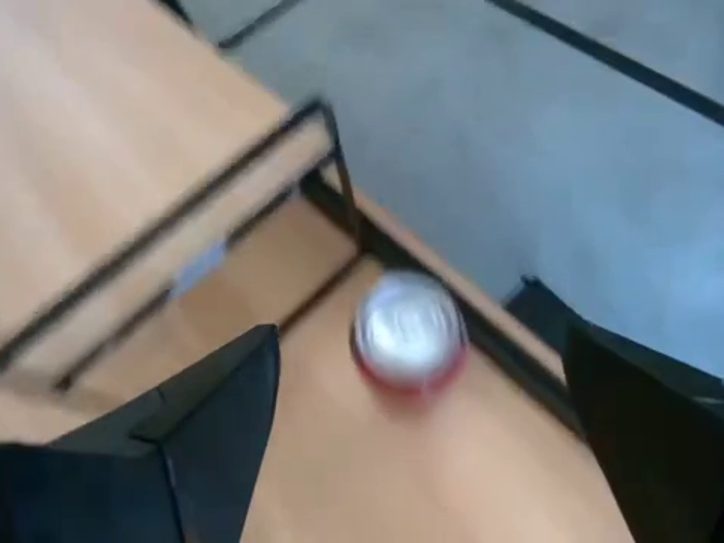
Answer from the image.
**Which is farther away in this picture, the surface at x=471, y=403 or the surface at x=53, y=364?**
The surface at x=471, y=403

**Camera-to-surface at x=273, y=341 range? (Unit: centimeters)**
10.0 centimetres

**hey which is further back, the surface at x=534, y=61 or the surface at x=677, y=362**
The surface at x=534, y=61

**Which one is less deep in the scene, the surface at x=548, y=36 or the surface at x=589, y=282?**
The surface at x=589, y=282

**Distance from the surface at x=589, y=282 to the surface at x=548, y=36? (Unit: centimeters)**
89.9 centimetres

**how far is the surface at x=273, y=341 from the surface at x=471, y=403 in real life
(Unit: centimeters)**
28.7 centimetres

